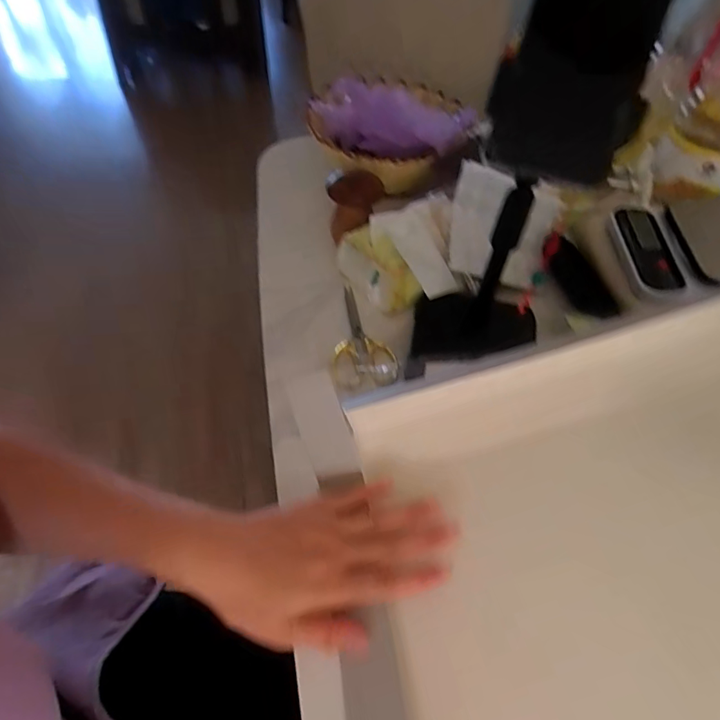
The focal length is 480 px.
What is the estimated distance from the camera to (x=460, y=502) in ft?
1.26

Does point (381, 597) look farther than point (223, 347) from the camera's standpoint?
No

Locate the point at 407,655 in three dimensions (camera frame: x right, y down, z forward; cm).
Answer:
(3.5, 21.8, 35.6)

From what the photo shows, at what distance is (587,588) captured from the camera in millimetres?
358

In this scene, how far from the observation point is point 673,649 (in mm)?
328

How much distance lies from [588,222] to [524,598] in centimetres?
39.1

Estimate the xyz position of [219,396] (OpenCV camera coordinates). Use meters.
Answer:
(-0.417, 0.107, 1.431)

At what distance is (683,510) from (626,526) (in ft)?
0.13

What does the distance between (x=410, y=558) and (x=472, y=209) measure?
13.42 inches

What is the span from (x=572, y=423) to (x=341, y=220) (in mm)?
313

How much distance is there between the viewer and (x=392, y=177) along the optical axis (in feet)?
1.86

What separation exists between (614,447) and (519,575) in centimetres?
12.2

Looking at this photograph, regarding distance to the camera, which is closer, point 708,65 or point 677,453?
point 677,453

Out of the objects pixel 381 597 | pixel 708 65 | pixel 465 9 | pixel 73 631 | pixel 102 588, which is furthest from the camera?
pixel 465 9

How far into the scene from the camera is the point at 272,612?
1.027 feet

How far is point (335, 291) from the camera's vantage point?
521 mm

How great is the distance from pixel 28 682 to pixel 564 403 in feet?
1.21

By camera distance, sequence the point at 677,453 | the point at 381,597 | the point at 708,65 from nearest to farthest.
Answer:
the point at 381,597 → the point at 677,453 → the point at 708,65

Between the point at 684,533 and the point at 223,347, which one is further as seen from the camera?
the point at 223,347

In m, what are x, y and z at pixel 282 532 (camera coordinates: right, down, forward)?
(-0.054, 0.121, 0.339)

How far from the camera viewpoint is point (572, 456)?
373 mm

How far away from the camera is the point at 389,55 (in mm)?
1107

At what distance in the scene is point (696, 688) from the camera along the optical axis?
1.029ft
